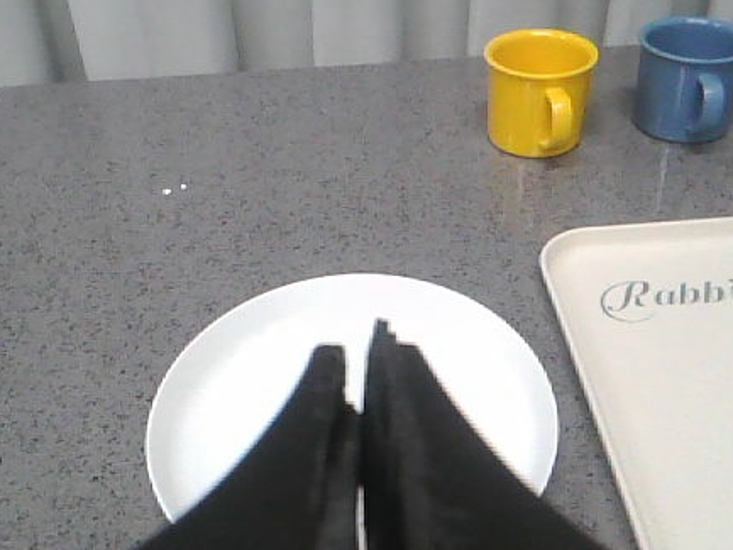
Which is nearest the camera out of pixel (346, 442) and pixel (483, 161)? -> pixel (346, 442)
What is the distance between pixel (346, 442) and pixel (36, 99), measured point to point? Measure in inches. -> 26.5
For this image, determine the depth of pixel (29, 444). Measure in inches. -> 16.0
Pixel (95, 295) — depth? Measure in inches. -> 19.3
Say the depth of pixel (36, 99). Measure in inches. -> 27.3
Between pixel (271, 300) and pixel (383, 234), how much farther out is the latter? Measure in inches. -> 2.7
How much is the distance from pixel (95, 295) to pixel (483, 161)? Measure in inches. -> 10.7
